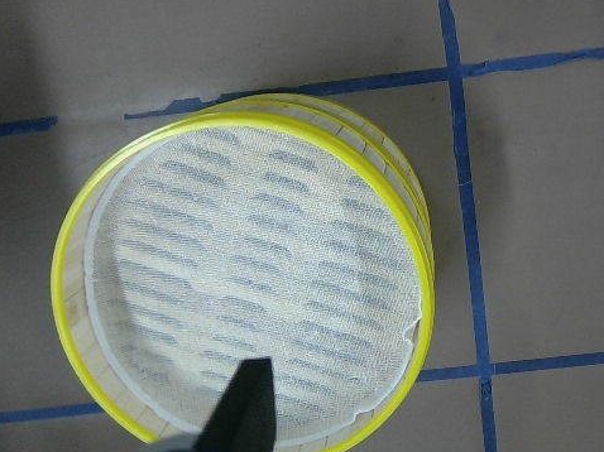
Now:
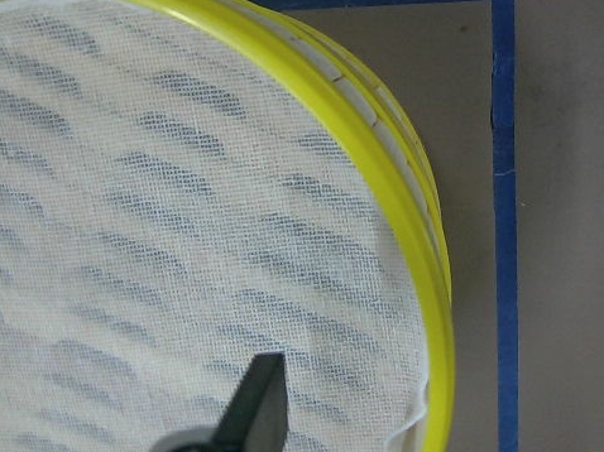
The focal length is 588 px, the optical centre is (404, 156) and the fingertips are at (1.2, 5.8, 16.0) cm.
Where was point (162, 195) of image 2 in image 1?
[276, 214]
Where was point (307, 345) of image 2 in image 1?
[358, 288]
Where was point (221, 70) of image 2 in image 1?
[304, 148]
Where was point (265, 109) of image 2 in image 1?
[328, 166]
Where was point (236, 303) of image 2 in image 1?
[319, 268]
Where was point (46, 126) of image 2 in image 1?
[213, 183]
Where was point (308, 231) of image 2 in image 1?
[355, 228]
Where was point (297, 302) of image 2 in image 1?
[351, 265]
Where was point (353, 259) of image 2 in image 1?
[379, 240]
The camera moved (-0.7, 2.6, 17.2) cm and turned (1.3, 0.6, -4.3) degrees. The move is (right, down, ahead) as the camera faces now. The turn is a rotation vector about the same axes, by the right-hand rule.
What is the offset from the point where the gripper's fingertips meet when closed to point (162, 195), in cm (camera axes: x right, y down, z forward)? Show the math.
In image 1: (276, 214)
Lens distortion: small
With the camera's turn undone = (276, 214) rotated by (-1.3, -0.6, 4.3) degrees = (265, 218)
Parallax in x = 265 - 162 = 103 px
Pixels from centre = 265 - 404 = -139 px
Depth = (focal length · move right - pixels from centre · move ahead) / parallax = (588 · (-0.7) - (-139) · 17.2) / 103 = (-411.6 - (-2390.8)) / 103 = 1979.2 / 103 = 19.2 cm
Right of the camera = (x - centre x) · depth / focal length = (162 - 404) · 19.2 / 588 = -7.9 cm
Down from the camera = (y - centre y) · depth / focal length = (195 - 156) · 19.2 / 588 = 1.3 cm
From the fingertips = (right, down, depth) - fingertips = (-7.9, 1.3, 19.2) - (1.2, 5.8, 16.0) = (-9.1, -4.5, 3.2) cm
Between the fingers? no
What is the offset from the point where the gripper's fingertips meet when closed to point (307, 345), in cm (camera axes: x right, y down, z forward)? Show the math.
In image 1: (358, 288)
Lens distortion: small
With the camera's turn undone = (358, 288) rotated by (-1.3, -0.6, 4.3) degrees = (341, 298)
Parallax in y = 298 - 345 = -47 px
Pixels from centre = 298 - 156 = 142 px
Depth = (focal length · move down - pixels from centre · move ahead) / parallax = (588 · 2.6 - 142 · 17.2) / (-47) = (1528.8 - 2442.4) / (-47) = -913.6 / (-47) = 19.4 cm
Right of the camera = (x - centre x) · depth / focal length = (307 - 404) · 19.4 / 588 = -3.2 cm
Down from the camera = (y - centre y) · depth / focal length = (345 - 156) · 19.4 / 588 = 6.2 cm
From the fingertips = (right, down, depth) - fingertips = (-3.2, 6.2, 19.4) - (1.2, 5.8, 16.0) = (-4.4, 0.4, 3.4) cm
Between the fingers? no
